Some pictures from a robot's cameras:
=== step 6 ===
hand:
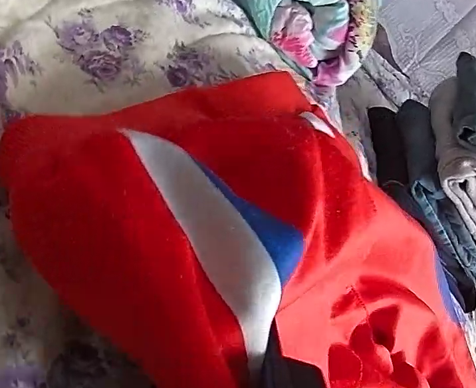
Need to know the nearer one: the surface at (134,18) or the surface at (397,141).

surface at (134,18)

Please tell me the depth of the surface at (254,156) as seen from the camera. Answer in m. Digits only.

0.146

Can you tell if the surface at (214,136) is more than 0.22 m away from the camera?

No.

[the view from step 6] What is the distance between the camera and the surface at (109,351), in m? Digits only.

0.113

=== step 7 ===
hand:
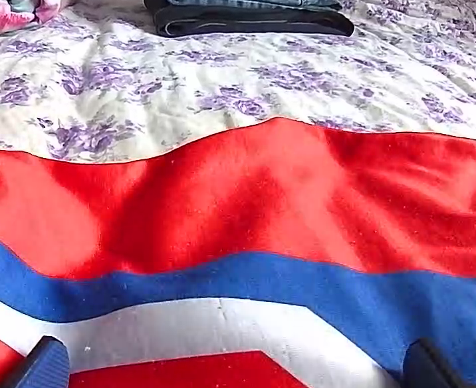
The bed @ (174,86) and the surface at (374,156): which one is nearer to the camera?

surface at (374,156)

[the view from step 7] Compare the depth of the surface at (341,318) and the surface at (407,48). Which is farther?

surface at (407,48)

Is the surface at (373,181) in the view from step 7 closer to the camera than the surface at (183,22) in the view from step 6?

Yes.

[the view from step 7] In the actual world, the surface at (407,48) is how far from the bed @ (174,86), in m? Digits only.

0.351

